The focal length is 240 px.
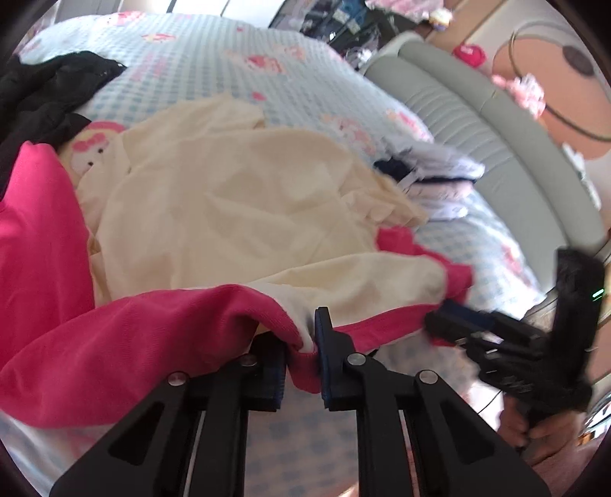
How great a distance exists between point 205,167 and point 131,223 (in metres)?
0.109

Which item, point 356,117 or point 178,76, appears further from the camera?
point 356,117

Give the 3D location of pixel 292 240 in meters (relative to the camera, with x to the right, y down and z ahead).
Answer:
(-0.008, -0.016, 0.240)

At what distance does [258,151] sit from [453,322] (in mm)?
264

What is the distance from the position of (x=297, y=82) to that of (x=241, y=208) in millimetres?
569

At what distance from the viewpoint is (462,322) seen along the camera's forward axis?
0.158 m

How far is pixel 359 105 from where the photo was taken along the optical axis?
0.613 metres

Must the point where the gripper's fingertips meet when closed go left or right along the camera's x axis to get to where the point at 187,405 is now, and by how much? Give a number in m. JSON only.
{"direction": "left", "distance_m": 0.036}

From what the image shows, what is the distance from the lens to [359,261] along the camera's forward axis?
21.3 centimetres

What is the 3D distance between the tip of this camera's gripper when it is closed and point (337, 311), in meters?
0.057

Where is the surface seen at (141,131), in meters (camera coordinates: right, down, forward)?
(-0.200, -0.156, 0.214)

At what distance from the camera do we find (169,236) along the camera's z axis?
152 millimetres

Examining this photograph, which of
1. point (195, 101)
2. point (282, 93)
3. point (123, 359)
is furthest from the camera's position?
point (282, 93)

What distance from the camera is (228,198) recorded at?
22.5cm

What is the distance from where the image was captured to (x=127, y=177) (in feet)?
0.493

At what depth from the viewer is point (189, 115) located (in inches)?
10.63

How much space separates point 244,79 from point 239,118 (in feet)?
0.706

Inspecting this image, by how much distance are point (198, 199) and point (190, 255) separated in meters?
0.061

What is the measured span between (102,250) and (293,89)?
0.608m

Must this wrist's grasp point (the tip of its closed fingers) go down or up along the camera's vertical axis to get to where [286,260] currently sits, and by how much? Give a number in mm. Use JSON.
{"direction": "up", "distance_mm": 31}

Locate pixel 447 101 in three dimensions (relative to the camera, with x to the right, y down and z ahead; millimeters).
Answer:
(624, -655, 692)

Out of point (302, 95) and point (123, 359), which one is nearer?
point (123, 359)

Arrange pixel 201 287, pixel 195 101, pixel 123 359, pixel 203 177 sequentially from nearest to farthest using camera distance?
pixel 123 359 → pixel 201 287 → pixel 203 177 → pixel 195 101

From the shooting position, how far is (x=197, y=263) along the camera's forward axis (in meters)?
0.178

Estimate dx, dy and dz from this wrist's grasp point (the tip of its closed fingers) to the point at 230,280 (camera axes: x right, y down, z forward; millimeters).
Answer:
(-57, -15, 56)

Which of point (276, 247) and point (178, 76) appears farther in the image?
point (178, 76)

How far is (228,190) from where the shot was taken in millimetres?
228
